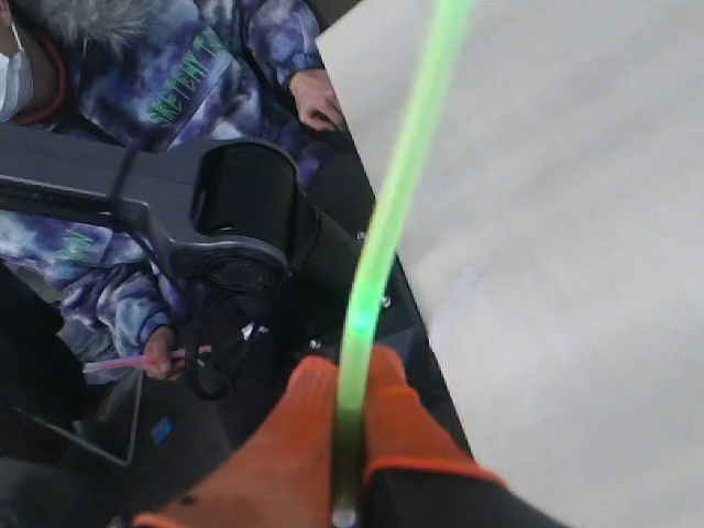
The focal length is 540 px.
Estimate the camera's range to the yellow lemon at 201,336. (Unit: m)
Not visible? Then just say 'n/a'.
n/a
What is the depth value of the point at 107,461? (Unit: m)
That's 2.065 metres.
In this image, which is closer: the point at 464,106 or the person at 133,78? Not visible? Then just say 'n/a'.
It looks like the point at 464,106 is nearer.
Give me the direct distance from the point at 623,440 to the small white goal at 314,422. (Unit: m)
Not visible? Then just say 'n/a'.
n/a
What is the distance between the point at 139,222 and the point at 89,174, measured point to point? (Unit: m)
approx 0.044 metres
